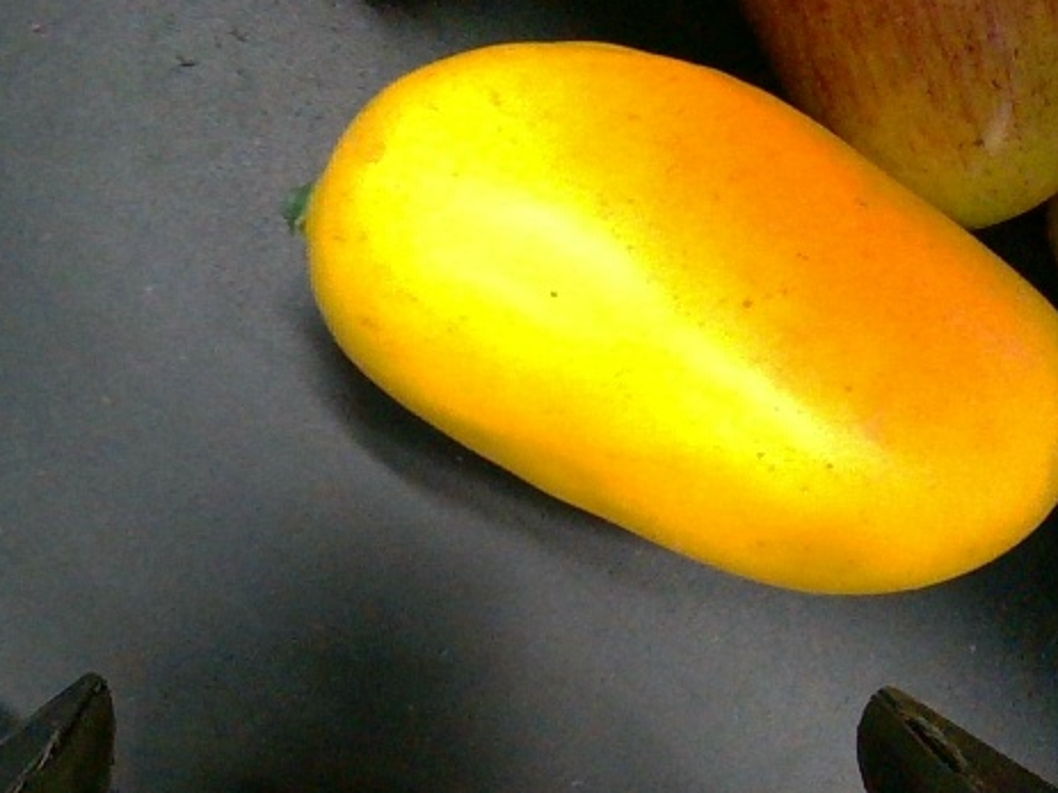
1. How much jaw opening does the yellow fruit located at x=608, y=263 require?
Around 5.7cm, I'd say.
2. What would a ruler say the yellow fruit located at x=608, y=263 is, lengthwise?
Around 10.3cm long.
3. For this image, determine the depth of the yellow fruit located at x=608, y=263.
Approximately 10.6cm.
